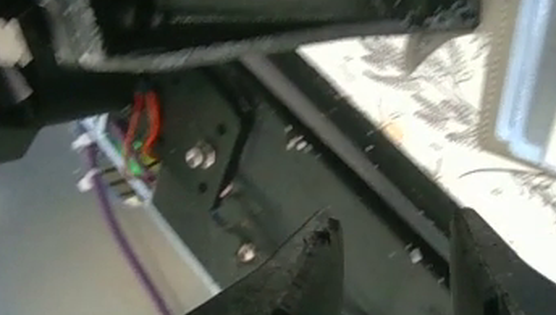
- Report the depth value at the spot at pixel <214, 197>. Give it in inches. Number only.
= 14.7
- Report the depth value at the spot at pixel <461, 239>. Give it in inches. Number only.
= 4.9
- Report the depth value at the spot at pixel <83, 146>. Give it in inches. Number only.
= 18.8
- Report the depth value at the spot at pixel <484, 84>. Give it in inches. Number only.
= 9.5
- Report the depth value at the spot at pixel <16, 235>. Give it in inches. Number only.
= 24.0
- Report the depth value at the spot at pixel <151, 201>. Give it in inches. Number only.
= 16.8
